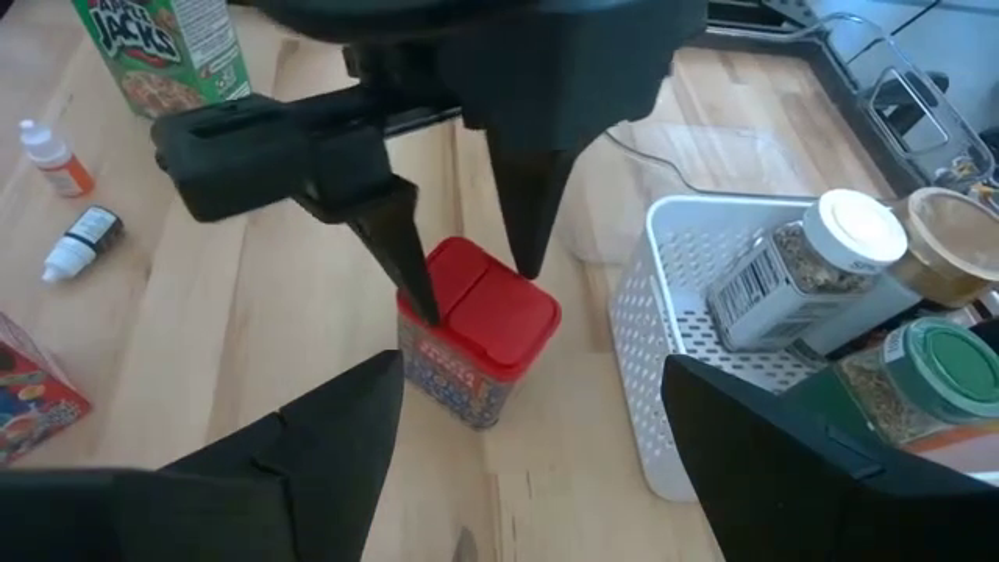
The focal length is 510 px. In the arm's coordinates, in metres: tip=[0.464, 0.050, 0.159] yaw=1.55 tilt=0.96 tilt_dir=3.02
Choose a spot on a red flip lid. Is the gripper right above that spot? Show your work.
Red flip lid: pixel (476, 336)
Spot straight below the gripper: (467, 511)
Error right in the picture ≈ -0.005 m
Error up in the picture ≈ 0.053 m
Picture right, in the arm's axes = (cos(yaw), sin(yaw)) = (cos(1.55), sin(1.55)) = (0.021, 1.000)
Picture up, in the arm's axes = (-sin(yaw), cos(yaw)) = (-1.000, 0.021)
Move = error right * picture right + error up * picture up = -0.005 * (0.021, 1.000) + 0.053 * (-1.000, 0.021) = (-0.053, -0.004) m
Goal = tip + move = (0.464, 0.050) + (-0.053, -0.004) = (0.411, 0.046) m
Length of the move = sqrt((-0.053)^2 + (-0.004)^2) = 0.053 m
Lined up (within 0.02 m)? 0.053 >= 0.02, so no
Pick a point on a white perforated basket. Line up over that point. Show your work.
White perforated basket: pixel (642, 344)
Spot straight below the gripper: (467, 511)
Error right in the picture ≈ 0.086 m
Error up in the picture ≈ 0.077 m
Picture right, in the arm's axes = (cos(yaw), sin(yaw)) = (cos(1.55), sin(1.55)) = (0.021, 1.000)
Picture up, in the arm's axes = (-sin(yaw), cos(yaw)) = (-1.000, 0.021)
Move = error right * picture right + error up * picture up = 0.086 * (0.021, 1.000) + 0.077 * (-1.000, 0.021) = (-0.075, 0.088) m
Goal = tip + move = (0.464, 0.050) + (-0.075, 0.088) = (0.389, 0.138) m
Length of the move = sqrt((-0.075)^2 + 0.088^2) = 0.116 m
Lined up before the move (within 0.02 m)? 0.116 >= 0.02, so no
